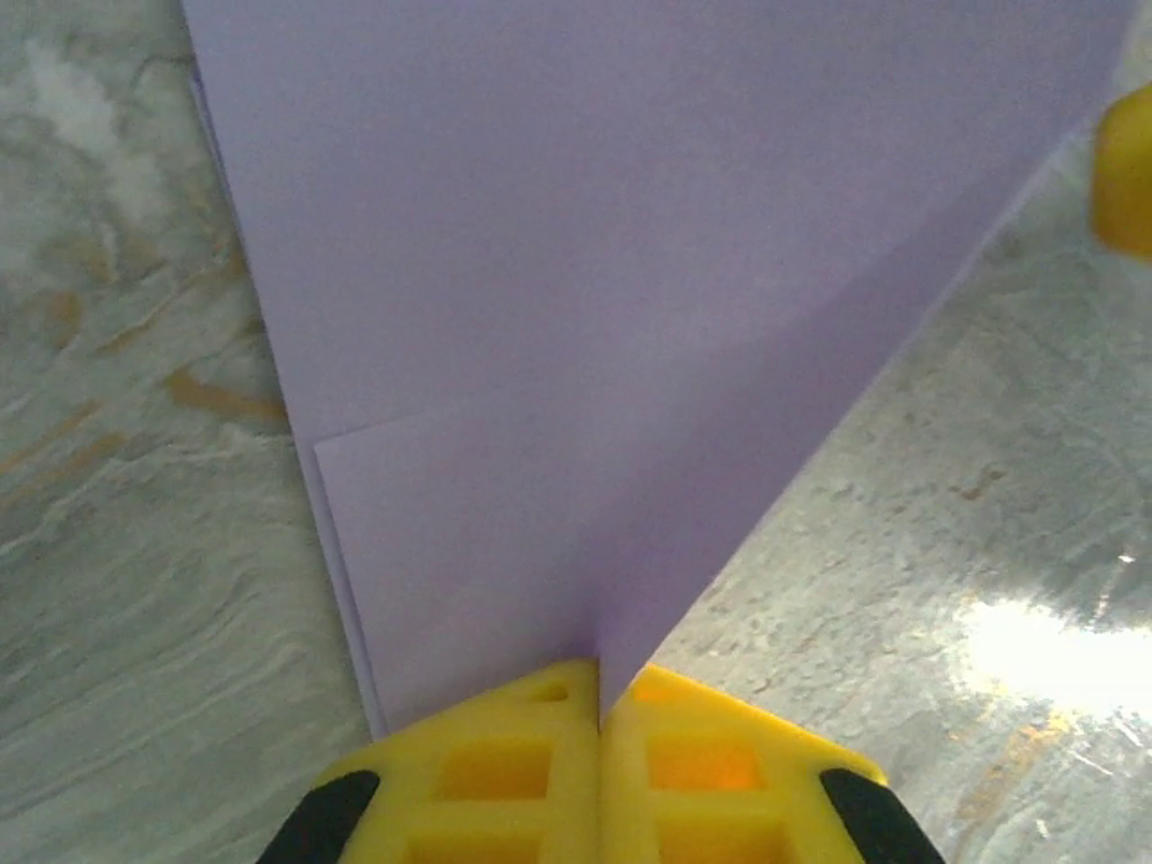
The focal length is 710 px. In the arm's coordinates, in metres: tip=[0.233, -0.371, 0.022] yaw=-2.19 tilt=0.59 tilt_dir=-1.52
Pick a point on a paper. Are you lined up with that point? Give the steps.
Paper: at (589, 256)
Spot straight below the gripper: (573, 680)
Offset right in the image ≈ 0.001 m
Offset up in the image ≈ 0.057 m
Image right, in the arm's axes = (cos(yaw), sin(yaw)) = (cos(-2.19), sin(-2.19)) = (-0.580, -0.814)
Image up, in the arm's axes = (-sin(yaw), cos(yaw)) = (0.814, -0.580)
Move = offset right × image right + offset up × image up = 0.001 × (-0.580, -0.814) + 0.057 × (0.814, -0.580) = (0.046, -0.034) m
New position = tip + move = (0.233, -0.371) + (0.046, -0.034) = (0.279, -0.405) m
Distance to move = √(0.046² + (-0.034)²) = 0.057 m
Lined up (within 0.02 m)? 0.057 ≥ 0.02, so no
